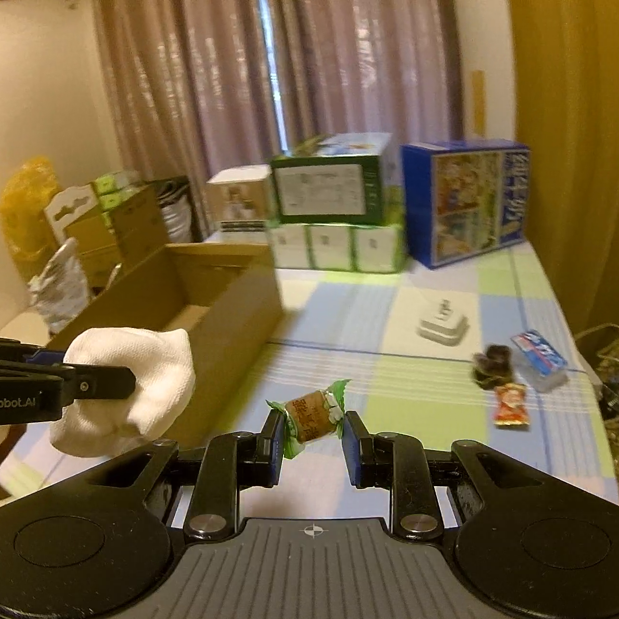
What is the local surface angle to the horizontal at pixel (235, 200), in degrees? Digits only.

90

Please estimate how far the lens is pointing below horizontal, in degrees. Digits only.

34

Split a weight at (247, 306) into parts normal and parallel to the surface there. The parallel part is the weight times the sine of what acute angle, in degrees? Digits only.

89

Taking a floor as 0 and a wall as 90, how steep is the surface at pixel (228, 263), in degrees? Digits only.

90

